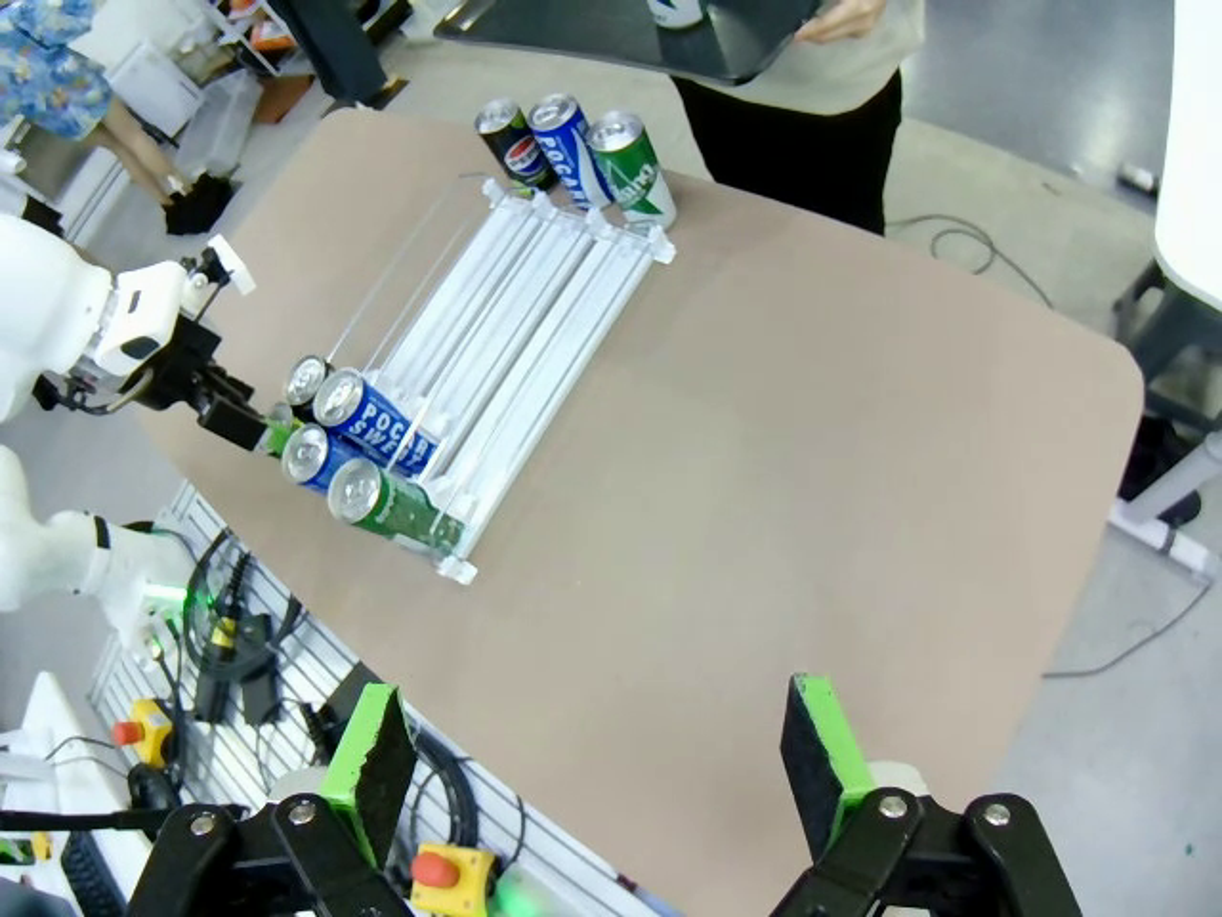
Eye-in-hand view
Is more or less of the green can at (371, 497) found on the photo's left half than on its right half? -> more
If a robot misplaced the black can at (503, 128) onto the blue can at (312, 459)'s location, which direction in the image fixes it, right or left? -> right
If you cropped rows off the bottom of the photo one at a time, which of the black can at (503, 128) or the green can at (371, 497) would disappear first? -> the green can
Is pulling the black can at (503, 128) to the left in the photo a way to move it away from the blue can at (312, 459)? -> no
